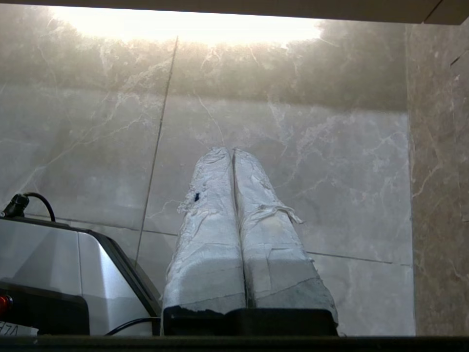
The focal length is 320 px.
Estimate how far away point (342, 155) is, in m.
0.703
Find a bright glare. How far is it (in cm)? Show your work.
Location: (125, 25)
Opposite edges: (66, 22), (320, 33)
Apparent size = sqrt((320 - 66)^2 + (33 - 22)^2) = 254 px
Real size: about 68.5 cm
Distance = focal length * real size / apparent size = 320 * 68.5 / 254 = 86.3 cm
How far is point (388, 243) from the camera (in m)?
0.644
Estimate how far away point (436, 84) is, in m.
0.618
